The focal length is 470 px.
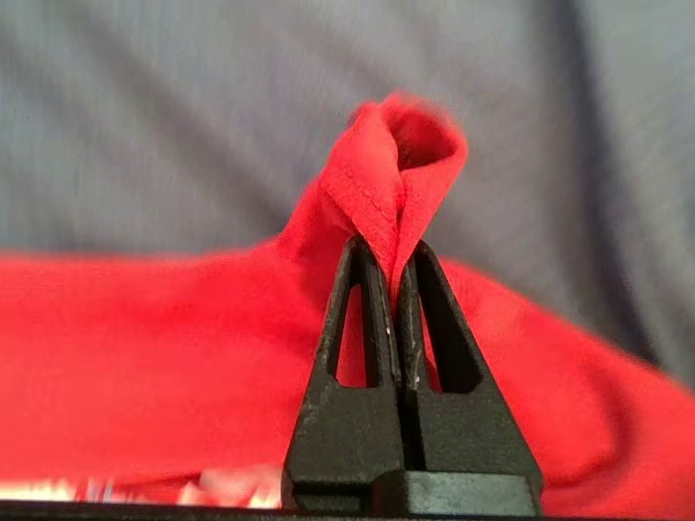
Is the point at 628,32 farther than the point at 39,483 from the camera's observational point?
Yes

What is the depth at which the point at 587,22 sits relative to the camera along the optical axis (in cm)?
17.0

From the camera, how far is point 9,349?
12.8 centimetres

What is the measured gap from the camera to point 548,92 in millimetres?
172

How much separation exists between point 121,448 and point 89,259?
62mm

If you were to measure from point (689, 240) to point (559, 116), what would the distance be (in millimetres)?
64

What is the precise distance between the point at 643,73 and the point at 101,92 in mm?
194

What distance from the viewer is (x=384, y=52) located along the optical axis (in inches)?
6.63

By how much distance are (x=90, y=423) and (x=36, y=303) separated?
40mm

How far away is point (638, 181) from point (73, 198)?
0.646ft

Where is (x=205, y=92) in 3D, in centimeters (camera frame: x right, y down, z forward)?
(-4.9, -5.8, 16.0)

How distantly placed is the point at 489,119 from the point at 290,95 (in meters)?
0.072

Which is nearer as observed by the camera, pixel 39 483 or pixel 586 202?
pixel 39 483

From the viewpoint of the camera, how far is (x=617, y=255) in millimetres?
167

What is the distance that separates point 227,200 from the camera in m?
0.157

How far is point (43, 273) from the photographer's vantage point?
14.0cm

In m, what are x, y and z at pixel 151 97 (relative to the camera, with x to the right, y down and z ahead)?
(-0.067, -0.056, 0.158)

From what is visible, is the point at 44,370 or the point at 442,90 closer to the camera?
the point at 44,370

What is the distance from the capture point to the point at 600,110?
0.170 m

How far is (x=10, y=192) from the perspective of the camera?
0.496ft

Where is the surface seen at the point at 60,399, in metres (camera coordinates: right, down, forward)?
(-0.078, 0.038, 0.125)
